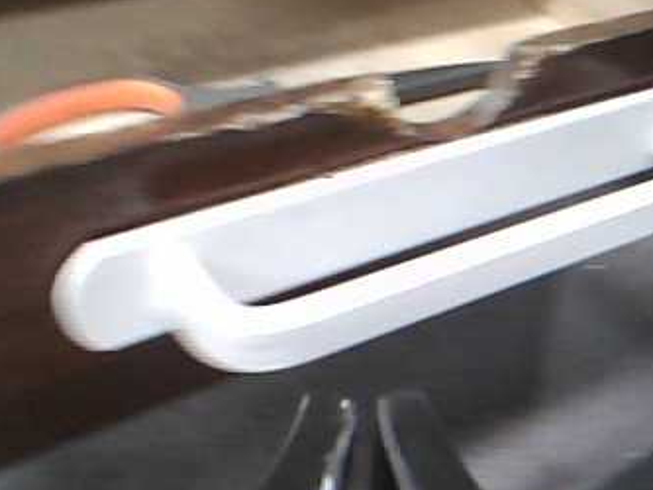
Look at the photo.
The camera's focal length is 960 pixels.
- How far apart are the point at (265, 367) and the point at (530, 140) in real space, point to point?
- Estimated: 97 mm.
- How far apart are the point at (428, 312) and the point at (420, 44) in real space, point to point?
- Estimated: 190 mm.
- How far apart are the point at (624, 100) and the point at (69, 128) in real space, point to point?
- Estimated: 170 mm.
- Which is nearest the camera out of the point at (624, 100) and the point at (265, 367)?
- The closer one is the point at (265, 367).
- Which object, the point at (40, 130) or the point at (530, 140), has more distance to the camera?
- The point at (40, 130) lies farther out.
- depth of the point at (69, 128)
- The point at (69, 128) sits about 308 mm away.
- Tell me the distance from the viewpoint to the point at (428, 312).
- I'd estimate 222 mm.
